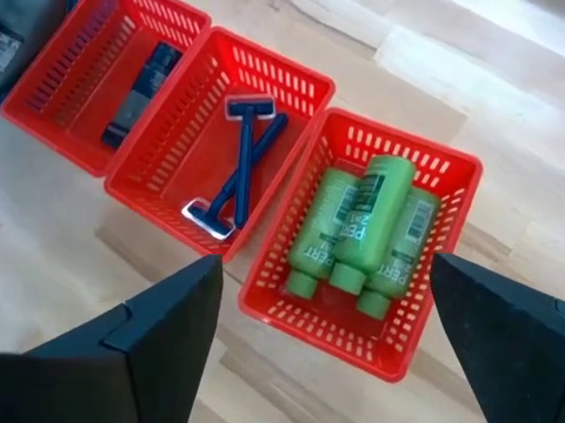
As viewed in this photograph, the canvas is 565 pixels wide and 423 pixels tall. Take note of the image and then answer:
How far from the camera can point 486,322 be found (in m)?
0.08

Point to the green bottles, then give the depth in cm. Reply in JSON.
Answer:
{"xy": [363, 226], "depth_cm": 25.3}

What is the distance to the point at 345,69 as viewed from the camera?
1.097 feet

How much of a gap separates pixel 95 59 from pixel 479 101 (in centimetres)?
34.0

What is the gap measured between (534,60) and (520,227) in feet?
0.47

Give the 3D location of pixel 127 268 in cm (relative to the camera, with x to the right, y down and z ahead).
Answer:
(-13.0, 4.8, 32.8)

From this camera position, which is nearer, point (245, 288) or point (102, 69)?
point (245, 288)

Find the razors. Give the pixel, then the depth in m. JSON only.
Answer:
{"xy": [245, 153], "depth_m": 0.307}

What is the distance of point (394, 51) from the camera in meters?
0.33

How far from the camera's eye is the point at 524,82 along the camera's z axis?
0.31 m

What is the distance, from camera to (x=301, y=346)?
0.960 ft

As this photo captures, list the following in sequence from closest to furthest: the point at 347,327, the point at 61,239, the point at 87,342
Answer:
the point at 87,342 < the point at 347,327 < the point at 61,239

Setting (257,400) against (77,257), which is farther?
(77,257)

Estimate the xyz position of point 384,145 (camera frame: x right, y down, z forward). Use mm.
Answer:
(73, -48, 272)

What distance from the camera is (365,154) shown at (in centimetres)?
29.5

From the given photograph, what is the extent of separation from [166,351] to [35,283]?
330mm

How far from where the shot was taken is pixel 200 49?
297mm

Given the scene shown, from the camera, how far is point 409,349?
226mm

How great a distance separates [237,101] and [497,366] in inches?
11.61
